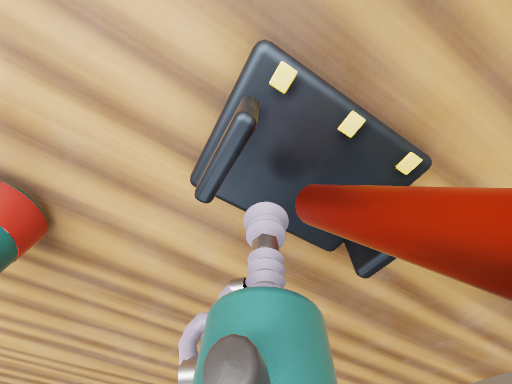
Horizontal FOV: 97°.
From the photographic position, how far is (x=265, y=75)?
4.54 inches

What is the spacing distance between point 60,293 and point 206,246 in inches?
7.77

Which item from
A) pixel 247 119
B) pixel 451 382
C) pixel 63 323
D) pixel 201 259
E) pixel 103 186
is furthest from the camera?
pixel 451 382

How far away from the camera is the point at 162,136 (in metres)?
0.150

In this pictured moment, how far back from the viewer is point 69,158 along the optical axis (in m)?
0.162

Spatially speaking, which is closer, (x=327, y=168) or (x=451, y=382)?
(x=327, y=168)

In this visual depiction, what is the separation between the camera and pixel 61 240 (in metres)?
0.210

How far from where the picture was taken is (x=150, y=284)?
242 mm

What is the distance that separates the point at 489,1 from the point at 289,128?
108mm

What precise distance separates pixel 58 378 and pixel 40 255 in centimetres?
36.5

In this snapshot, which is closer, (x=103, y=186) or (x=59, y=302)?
(x=103, y=186)

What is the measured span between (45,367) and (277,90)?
57.5 centimetres

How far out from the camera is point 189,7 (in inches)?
4.44

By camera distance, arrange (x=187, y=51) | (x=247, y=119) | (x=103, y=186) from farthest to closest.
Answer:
1. (x=103, y=186)
2. (x=187, y=51)
3. (x=247, y=119)

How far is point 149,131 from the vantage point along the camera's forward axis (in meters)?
0.149

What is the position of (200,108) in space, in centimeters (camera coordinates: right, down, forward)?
(-3.4, -5.1, 13.9)

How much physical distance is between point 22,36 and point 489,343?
518mm

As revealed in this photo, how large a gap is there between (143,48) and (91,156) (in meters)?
0.085

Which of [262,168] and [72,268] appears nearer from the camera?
[262,168]

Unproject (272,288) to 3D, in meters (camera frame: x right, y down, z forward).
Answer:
(0.005, 0.029, 0.067)

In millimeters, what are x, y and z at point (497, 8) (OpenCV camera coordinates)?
(115, -88, 108)

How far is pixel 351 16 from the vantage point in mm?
112

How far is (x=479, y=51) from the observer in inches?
4.63
